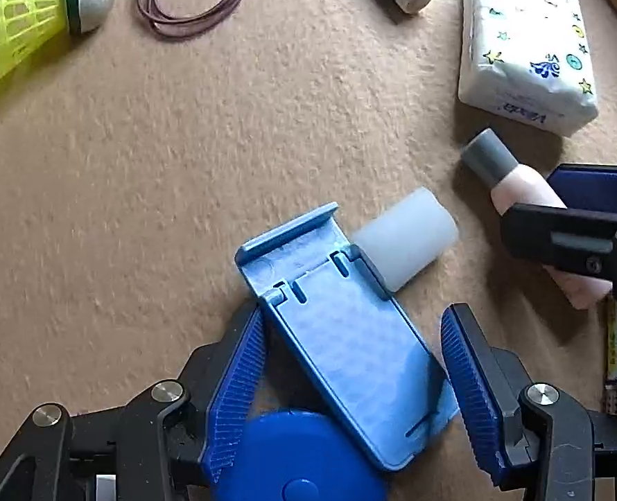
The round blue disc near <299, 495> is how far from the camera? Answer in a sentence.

As far as I can tell, the round blue disc near <299, 495> is 105 millimeters from the camera.

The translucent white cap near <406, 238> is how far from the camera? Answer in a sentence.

As far as I can tell, the translucent white cap near <406, 238> is 125 millimeters from the camera.

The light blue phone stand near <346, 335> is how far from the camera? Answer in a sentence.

As far as I can tell, the light blue phone stand near <346, 335> is 118 millimeters from the camera.

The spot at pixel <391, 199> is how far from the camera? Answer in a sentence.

As far as I can tell, the spot at pixel <391, 199> is 140 millimeters from the camera.

